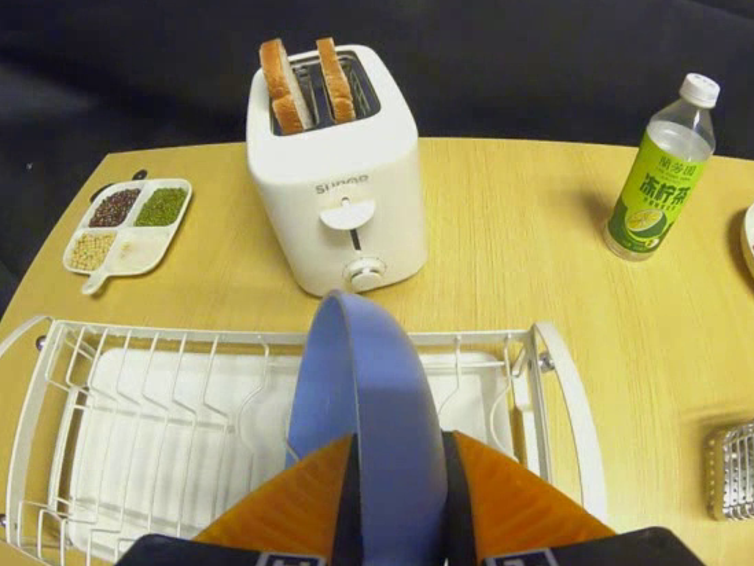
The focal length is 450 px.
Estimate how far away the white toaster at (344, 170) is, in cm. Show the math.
Real span ≈ 11.5 cm
Edges: (257, 187), (419, 156)
Span in pixels = sqrt((419 - 257)^2 + (187 - 156)^2) = 165 px
Distance = focal length * real span / span in pixels = 450 * 11.5 / 165 = 31.4 cm
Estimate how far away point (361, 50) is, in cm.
40.2
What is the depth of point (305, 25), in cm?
47.4
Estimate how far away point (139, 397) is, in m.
0.315
